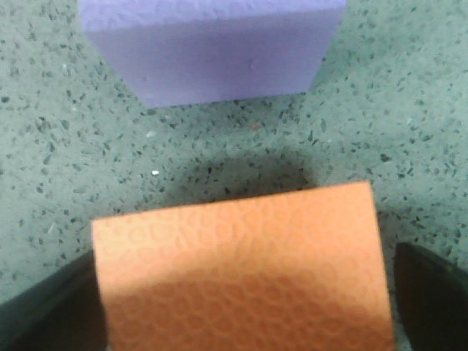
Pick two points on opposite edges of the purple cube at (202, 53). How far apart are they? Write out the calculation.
Actual size: about 6.0 cm
Edge pixels: (102, 53), (325, 53)
Apparent size = 325 - 102 = 223 px
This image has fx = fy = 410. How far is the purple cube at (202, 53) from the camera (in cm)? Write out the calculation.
Depth = focal length * actual size / apparent size = 410 * 6.0 / 223 = 11.0 cm
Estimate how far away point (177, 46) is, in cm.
10.2
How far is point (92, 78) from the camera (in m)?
0.15
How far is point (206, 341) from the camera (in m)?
0.08
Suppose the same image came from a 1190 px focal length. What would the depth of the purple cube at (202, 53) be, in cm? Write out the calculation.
Depth = focal length * actual size / apparent size = 1190 * 6.0 / 223 = 32.0 cm
